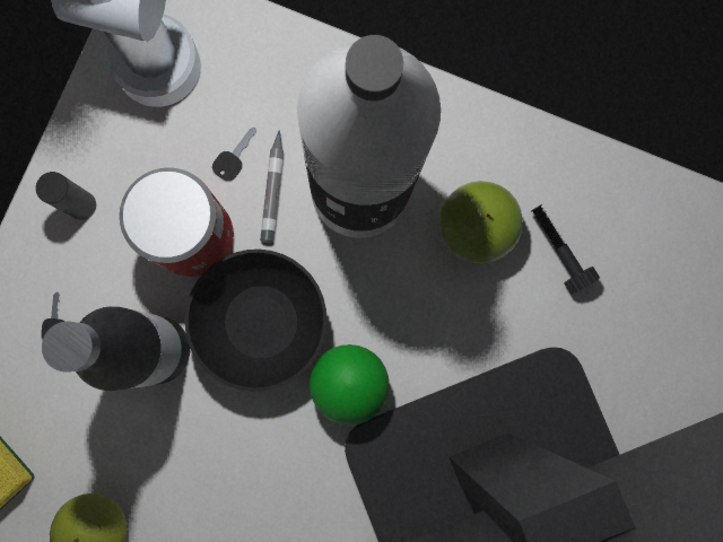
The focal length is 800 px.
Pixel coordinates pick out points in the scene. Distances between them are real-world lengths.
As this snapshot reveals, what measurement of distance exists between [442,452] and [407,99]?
13.80 inches

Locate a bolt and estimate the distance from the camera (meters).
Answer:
(566,255), 0.697 meters

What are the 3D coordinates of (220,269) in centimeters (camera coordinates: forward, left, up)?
(67.1, 11.9, 0.1)

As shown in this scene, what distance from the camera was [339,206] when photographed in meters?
0.58

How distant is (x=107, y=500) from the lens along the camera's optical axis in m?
0.65

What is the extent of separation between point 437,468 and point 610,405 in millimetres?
162

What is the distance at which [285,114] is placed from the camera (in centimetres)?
72.4

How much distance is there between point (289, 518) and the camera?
2.249 ft

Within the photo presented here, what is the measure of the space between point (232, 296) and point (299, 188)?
4.52 inches

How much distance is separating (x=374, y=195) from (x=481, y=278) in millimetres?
215

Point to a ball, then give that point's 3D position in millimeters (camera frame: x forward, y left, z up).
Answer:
[349,384], at (633, 10, -90)

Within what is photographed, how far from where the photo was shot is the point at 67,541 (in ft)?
2.05

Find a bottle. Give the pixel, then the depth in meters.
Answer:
(118, 348), 0.521 meters

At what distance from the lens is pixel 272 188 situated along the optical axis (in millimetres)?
704

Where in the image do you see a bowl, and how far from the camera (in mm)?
[255,320], 699 mm

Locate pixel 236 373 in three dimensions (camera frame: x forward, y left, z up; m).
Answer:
(0.675, 0.106, -0.087)

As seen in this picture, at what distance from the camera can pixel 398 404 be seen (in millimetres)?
699

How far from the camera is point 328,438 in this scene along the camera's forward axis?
694 mm
